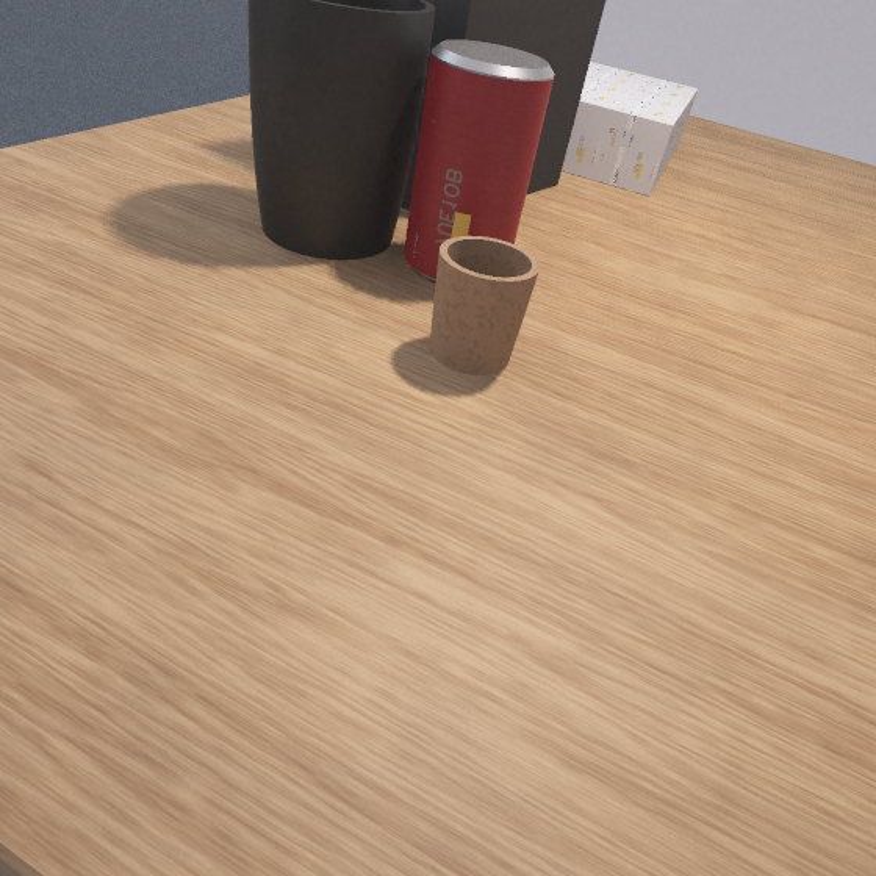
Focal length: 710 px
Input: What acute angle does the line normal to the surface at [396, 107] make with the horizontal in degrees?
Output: 2
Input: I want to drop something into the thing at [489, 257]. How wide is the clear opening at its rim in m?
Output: 0.04
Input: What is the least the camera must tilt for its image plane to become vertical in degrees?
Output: 38
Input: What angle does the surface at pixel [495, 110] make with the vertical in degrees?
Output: 0
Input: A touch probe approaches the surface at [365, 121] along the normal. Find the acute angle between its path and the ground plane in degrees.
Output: 2
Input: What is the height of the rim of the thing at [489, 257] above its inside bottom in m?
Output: 0.05
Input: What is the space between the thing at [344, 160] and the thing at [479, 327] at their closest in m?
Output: 0.08
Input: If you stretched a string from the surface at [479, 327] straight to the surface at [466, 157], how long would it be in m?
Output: 0.10
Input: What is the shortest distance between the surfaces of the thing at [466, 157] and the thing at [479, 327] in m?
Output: 0.04
